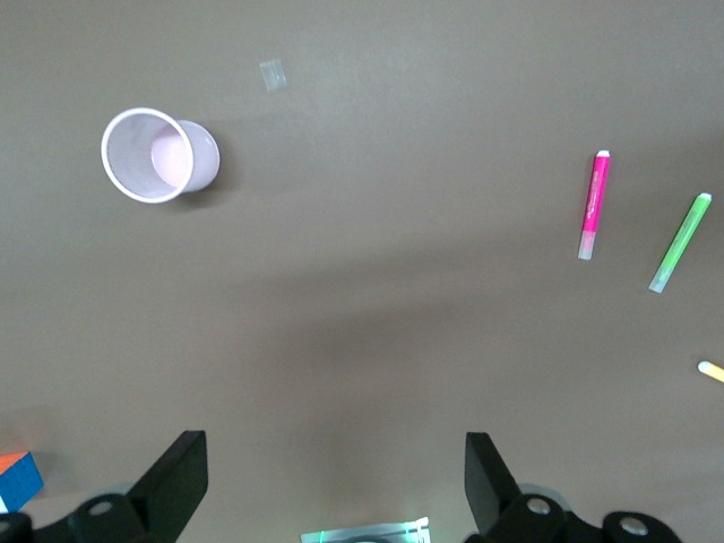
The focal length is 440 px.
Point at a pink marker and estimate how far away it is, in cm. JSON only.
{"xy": [594, 206], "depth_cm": 53.4}
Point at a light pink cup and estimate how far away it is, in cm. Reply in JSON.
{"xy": [158, 155], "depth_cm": 51.0}
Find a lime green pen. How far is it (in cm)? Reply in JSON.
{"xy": [680, 243], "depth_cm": 54.6}
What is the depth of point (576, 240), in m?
0.554
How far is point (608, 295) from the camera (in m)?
0.573
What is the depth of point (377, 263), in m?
0.558
